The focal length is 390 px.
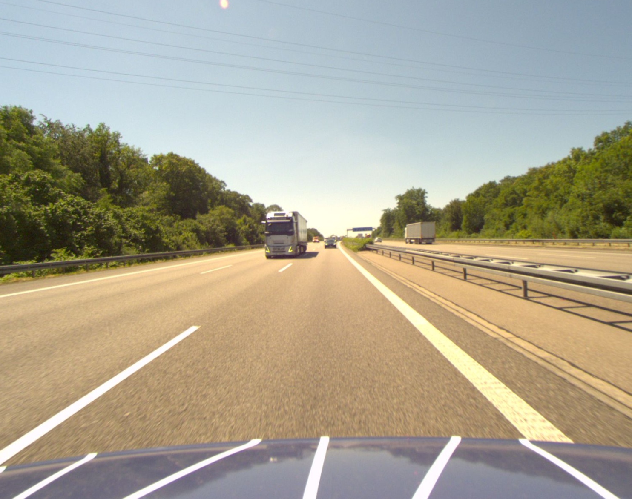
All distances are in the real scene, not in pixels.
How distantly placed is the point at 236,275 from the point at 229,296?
6.39 metres

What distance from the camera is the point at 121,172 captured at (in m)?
68.6

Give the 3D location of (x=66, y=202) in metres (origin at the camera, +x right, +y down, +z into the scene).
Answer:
(-16.94, -3.15, 26.69)

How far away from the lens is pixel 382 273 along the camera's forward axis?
665 inches

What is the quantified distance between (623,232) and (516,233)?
64.6 feet

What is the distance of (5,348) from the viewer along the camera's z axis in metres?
6.49

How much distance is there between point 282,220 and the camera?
103 feet

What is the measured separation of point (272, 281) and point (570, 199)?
41.2 m

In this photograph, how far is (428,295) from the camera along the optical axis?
10806 mm

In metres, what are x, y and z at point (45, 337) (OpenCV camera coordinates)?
(-4.89, 1.59, 7.15)

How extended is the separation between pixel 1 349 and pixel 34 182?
2470 cm

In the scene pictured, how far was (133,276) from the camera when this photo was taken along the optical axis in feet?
62.2

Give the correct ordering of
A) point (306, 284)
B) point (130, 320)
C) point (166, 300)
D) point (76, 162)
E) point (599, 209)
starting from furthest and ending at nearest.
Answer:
point (76, 162) → point (599, 209) → point (306, 284) → point (166, 300) → point (130, 320)

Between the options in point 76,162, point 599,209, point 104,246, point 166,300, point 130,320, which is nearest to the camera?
point 130,320

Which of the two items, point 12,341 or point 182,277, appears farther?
point 182,277

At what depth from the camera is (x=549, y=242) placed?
42.7m

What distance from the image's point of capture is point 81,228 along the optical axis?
90.1 feet

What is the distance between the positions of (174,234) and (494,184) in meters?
61.0

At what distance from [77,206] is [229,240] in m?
39.4

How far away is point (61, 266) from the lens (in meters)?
19.8

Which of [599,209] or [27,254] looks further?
[599,209]

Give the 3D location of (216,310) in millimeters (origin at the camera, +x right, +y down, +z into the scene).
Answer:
(-2359, 1444, 9299)
